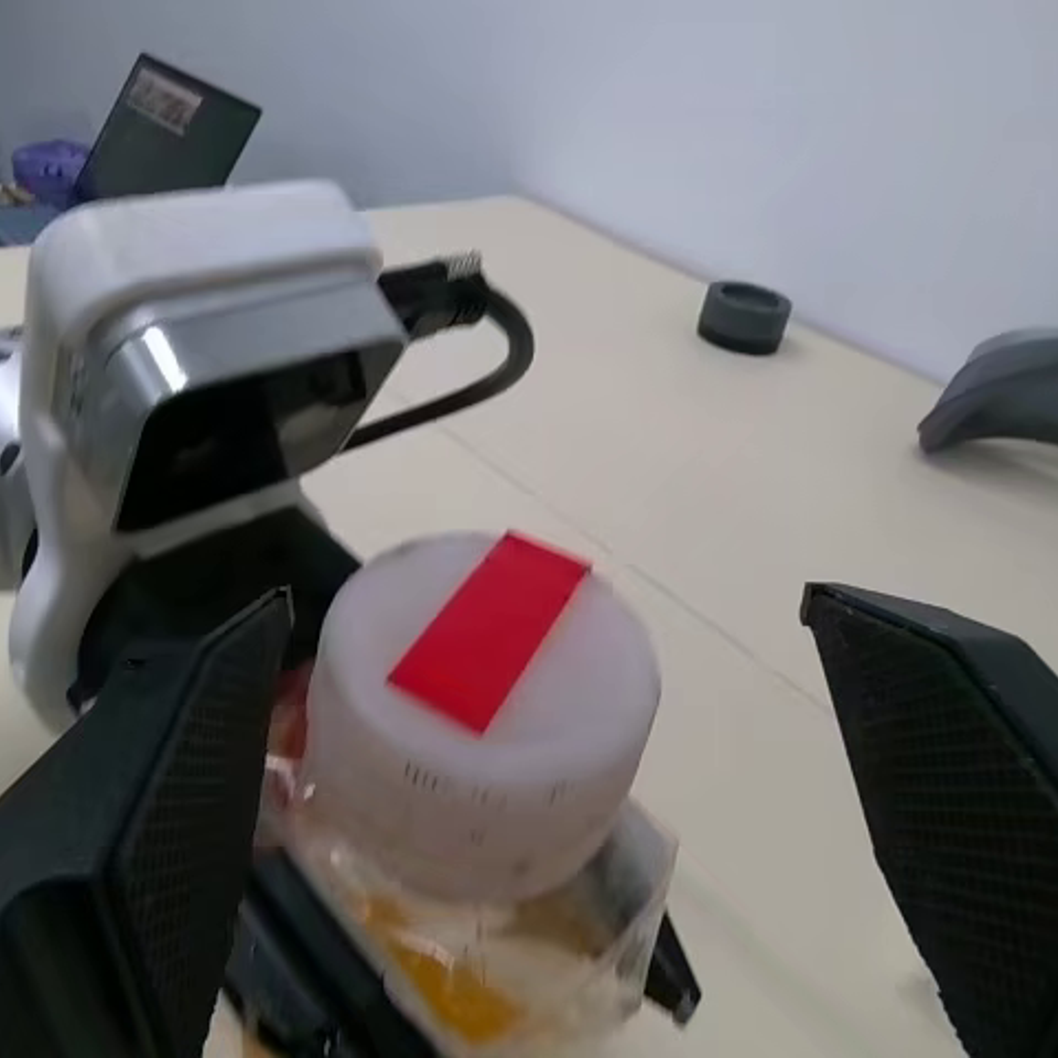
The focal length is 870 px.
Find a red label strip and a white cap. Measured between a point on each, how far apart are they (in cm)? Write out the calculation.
Red label strip: at (483, 638), depth ≈ 10.6 cm
White cap: at (474, 816), depth ≈ 9.6 cm
Offset across the image ≈ 1.9 cm
Depth offset = 10.6 − 9.6 = 1.0 cm
Distance = √(offset across the image² + depth offset²) = √(1.9² + 1.0²) = 2.1 cm
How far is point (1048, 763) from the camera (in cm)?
6.5
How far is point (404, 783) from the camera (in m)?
0.097
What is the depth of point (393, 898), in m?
0.109
